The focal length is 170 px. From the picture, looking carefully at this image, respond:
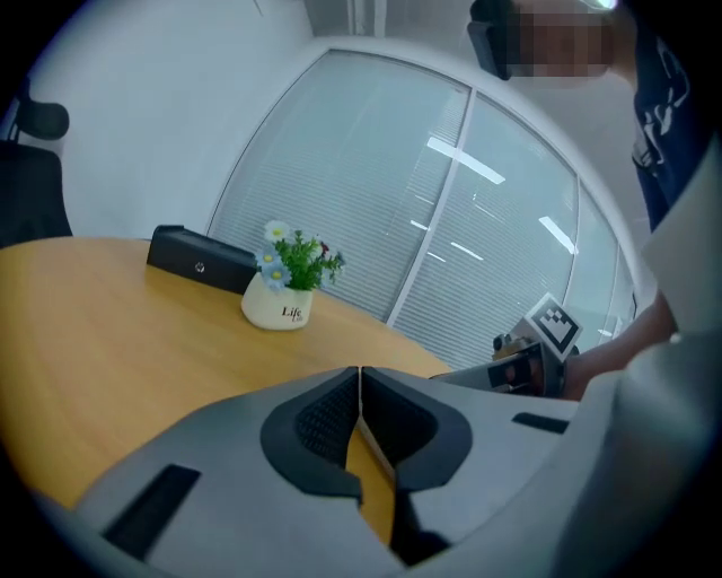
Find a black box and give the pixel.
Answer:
(201, 259)

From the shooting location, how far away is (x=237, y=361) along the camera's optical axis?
0.166m

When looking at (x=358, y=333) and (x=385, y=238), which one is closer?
(x=358, y=333)

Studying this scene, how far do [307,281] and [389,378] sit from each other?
23.1 centimetres

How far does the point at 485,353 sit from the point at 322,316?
3.001 feet

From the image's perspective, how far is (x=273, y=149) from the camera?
759 mm

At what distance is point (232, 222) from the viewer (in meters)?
0.790

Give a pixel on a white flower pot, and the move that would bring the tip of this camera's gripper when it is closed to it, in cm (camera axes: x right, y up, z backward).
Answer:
(278, 301), offset (-14.1, 2.8, -14.6)

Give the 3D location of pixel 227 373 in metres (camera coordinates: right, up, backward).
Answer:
(-0.143, -0.093, -0.143)

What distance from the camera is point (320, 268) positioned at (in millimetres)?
272

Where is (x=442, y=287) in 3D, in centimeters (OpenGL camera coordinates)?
(39.1, -0.4, -76.7)

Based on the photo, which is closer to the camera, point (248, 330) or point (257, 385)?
point (257, 385)

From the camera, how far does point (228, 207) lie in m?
0.786

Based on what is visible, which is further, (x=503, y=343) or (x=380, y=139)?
(x=380, y=139)

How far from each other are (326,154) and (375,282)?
722 mm

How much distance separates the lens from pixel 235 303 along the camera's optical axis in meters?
0.283

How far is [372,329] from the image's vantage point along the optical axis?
518 millimetres

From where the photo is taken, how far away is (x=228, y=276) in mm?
300

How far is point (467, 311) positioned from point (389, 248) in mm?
501
